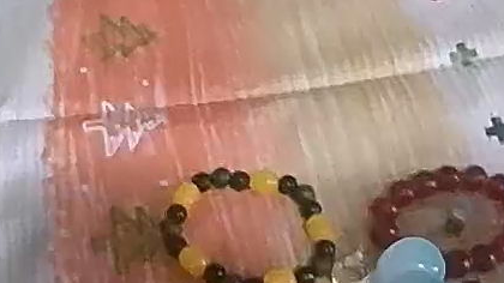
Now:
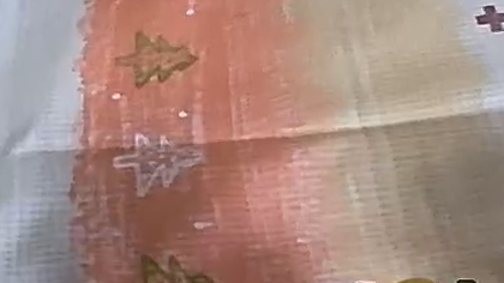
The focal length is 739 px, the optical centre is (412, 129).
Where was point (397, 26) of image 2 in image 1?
[342, 0]
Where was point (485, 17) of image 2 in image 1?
out of view
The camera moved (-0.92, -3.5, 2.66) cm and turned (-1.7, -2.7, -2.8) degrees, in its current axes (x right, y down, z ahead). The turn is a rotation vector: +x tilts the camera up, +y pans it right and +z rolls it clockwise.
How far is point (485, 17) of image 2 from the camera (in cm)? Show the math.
Same point in image 1: out of view, so can't triangulate
Estimated depth ≈ 42.7 cm
